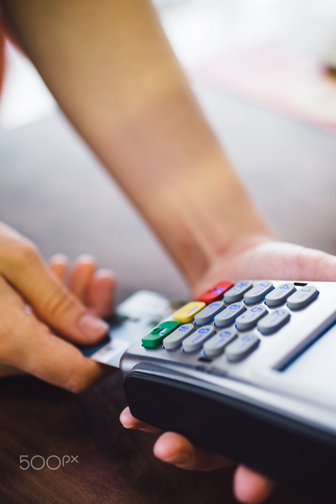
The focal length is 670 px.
The picture puts the gray rubber key at (218, 342) at a depth of 8.6 in.
The green enter button at (159, 334) has a depth from the camera of 9.4 in.
The payment terminal keypad at (231, 319) appears at a camera distance of 9.2 in.
From the lens, the credit card is about 11.7 in away.
